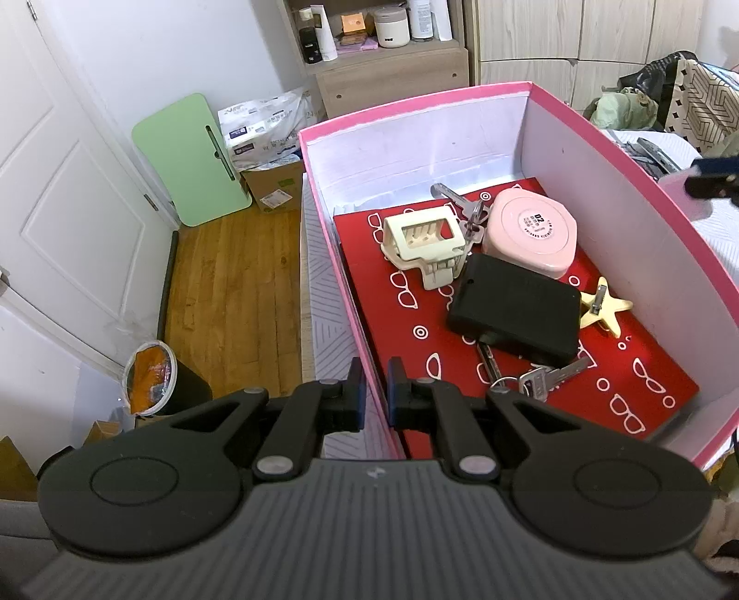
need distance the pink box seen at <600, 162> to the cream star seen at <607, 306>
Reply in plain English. Straight line: 10.8 cm.
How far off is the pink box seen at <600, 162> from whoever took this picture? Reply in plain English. Its depth is about 20.8 cm.
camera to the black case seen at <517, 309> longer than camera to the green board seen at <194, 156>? nope
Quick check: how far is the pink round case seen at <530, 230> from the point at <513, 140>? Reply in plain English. About 10.9 cm apart.
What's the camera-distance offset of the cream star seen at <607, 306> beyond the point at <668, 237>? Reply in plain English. Around 5.5 cm deeper.
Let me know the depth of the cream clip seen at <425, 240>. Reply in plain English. About 24.9 cm from the camera.
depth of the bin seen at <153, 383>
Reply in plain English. It's roughly 80.2 cm from the lens.
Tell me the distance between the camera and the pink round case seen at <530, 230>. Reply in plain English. It's about 24.7 cm away.
